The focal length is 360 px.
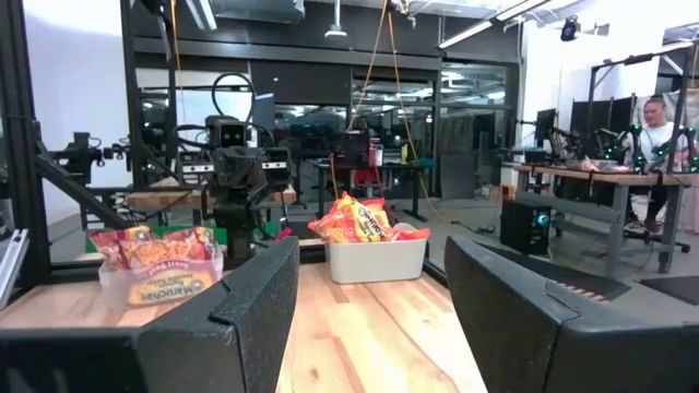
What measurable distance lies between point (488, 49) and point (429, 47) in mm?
904

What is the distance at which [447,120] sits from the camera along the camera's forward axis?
5227 mm

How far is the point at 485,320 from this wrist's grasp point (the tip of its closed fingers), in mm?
36

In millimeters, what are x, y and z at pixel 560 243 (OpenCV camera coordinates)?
(2064, 472, 3412)

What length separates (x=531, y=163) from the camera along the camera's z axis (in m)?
3.738

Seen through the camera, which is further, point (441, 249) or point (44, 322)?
point (441, 249)

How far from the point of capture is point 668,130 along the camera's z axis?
283.8 centimetres

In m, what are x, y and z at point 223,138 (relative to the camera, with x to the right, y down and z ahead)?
(-0.206, -0.095, 0.593)

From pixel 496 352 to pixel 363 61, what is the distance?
500.6cm

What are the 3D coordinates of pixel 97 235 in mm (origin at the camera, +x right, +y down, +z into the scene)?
(-405, 65, 574)

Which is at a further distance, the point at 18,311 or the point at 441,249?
the point at 441,249

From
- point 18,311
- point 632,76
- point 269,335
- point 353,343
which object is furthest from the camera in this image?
point 632,76

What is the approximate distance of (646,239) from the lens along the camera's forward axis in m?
3.034

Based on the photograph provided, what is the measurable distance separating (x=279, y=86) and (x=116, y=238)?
4.217 m

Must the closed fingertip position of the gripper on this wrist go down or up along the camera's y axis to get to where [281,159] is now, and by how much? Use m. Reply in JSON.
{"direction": "up", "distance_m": 0.081}

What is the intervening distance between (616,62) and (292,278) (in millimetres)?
5585

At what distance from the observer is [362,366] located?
1.393 feet

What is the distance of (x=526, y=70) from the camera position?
488.8cm

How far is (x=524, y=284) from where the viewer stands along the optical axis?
0.238 ft

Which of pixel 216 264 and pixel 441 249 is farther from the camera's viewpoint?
pixel 441 249

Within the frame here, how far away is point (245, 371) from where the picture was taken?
64mm

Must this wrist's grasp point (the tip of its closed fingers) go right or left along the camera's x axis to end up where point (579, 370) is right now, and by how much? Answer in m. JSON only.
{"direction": "right", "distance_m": 0.026}

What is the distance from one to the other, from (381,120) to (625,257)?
3112 millimetres

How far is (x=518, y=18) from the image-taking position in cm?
491.5

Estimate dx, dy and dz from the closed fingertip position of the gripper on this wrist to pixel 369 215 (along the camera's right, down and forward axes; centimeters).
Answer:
(3.0, 1.8, 53.6)

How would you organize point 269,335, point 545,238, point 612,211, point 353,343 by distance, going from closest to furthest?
point 269,335, point 353,343, point 612,211, point 545,238
